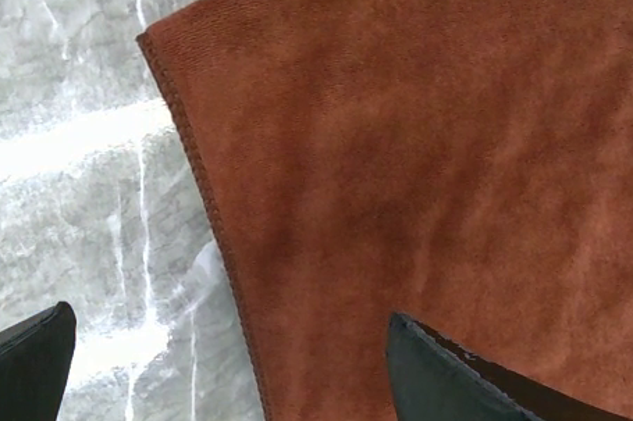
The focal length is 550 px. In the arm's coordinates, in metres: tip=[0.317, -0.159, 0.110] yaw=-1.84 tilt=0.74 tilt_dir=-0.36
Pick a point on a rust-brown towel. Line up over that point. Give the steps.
Rust-brown towel: at (436, 116)
Going straight down, the gripper lands at: (221, 267)
Gap right in the image ≈ 0.093 m
Gap up in the image ≈ 0.067 m
Image right, in the arm's axes = (cos(yaw), sin(yaw)) = (cos(-1.84), sin(-1.84)) = (-0.266, -0.964)
Image up, in the arm's axes = (-sin(yaw), cos(yaw)) = (0.964, -0.266)
Move = gap right × image right + gap up × image up = 0.093 × (-0.266, -0.964) + 0.067 × (0.964, -0.266) = (0.040, -0.107) m
Target = tip + move = (0.317, -0.159) + (0.040, -0.107) = (0.357, -0.266) m
Length of the move = √(0.040² + (-0.107)²) = 0.114 m
Lined up already (within 0.02 m)? 0.114 ≥ 0.02, so no
